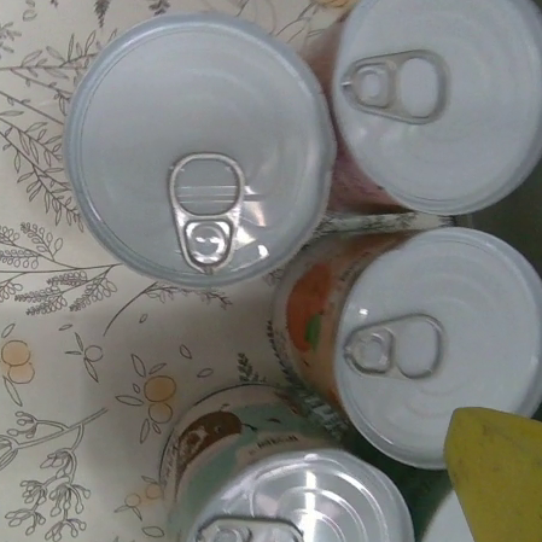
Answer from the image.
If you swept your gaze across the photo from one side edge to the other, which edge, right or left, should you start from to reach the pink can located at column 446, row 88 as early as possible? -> Right
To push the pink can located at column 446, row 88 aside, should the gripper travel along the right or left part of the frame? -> Right
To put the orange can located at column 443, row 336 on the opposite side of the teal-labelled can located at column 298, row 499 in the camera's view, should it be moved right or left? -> Left
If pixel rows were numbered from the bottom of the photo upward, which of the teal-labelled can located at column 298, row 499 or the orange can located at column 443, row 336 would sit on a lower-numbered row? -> The teal-labelled can
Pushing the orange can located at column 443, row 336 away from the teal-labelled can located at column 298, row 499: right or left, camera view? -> Right
